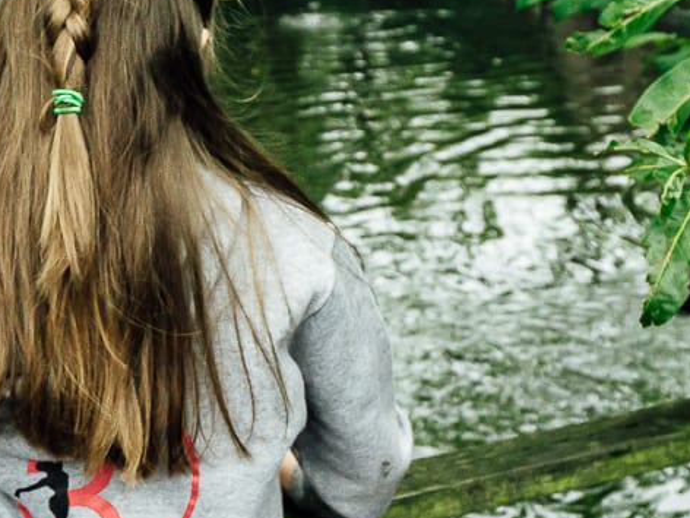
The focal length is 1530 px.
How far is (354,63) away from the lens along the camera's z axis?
9456 millimetres

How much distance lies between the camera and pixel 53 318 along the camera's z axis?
4.36 feet

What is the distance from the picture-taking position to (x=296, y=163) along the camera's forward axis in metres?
6.74

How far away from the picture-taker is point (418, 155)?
7365mm

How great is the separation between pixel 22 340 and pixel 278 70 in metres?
7.93

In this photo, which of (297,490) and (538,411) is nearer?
(297,490)

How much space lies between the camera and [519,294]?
5779 millimetres

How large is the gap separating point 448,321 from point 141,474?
4187mm

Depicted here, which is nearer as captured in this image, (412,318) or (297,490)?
(297,490)

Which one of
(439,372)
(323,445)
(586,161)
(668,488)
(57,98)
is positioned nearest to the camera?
(57,98)

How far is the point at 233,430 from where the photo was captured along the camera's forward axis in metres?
1.38

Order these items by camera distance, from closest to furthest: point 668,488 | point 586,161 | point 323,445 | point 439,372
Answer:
point 323,445, point 668,488, point 439,372, point 586,161

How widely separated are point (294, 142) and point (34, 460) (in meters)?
6.08

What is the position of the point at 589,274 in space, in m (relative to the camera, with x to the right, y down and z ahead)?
(0.94, 0.06, 5.93)

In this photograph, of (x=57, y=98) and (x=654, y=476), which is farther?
(x=654, y=476)

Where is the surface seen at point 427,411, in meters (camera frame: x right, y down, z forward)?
(0.26, 0.48, 4.85)

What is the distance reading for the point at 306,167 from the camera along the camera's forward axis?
7.12m

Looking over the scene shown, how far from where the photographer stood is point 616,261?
6.05 metres

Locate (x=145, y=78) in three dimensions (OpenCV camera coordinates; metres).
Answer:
(-0.18, -0.16, 1.35)

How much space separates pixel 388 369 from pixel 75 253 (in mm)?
375

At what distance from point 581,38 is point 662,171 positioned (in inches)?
9.7

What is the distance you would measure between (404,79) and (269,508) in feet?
24.8

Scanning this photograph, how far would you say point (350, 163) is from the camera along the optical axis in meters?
7.25
